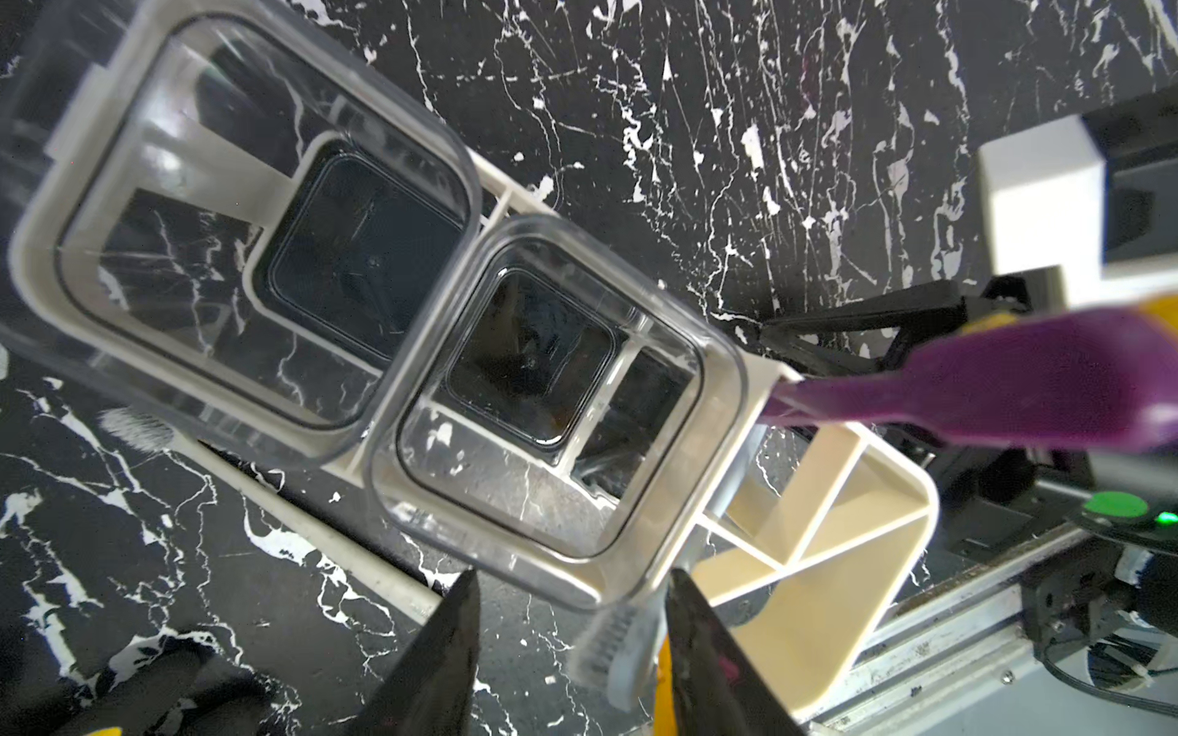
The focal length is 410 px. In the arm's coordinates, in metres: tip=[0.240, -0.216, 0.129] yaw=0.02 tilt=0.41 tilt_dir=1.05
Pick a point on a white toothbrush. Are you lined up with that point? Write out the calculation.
White toothbrush: at (137, 427)
Where the gripper would land: (528, 440)
Offset right in the picture: about -0.155 m
Offset up in the picture: about 0.018 m
Picture right, in the arm's axes = (cos(yaw), sin(yaw)) = (cos(0.02), sin(0.02)) = (1.000, 0.020)
Picture up, in the arm's axes = (-sin(yaw), cos(yaw)) = (-0.020, 1.000)
Move = offset right * picture right + offset up * picture up = -0.155 * (1.000, 0.020) + 0.018 * (-0.020, 1.000) = (-0.155, 0.015) m
New position = tip + move = (0.240, -0.216) + (-0.155, 0.015) = (0.085, -0.201) m
Distance to move = sqrt((-0.155)^2 + 0.015^2) = 0.156 m
Lined up (within 0.02 m)? 0.156 >= 0.02, so no
